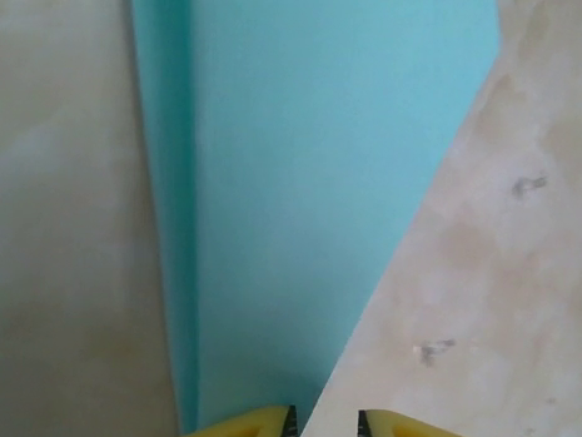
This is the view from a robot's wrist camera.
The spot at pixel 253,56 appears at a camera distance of nine centimetres.
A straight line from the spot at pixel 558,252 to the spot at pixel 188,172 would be twelve centimetres long.
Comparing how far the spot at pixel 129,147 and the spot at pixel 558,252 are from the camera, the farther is the spot at pixel 558,252.
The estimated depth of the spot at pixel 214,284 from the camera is nine centimetres.
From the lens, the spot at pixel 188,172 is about nine centimetres away.
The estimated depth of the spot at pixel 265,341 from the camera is ten centimetres.
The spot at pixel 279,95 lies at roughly nine centimetres from the camera.
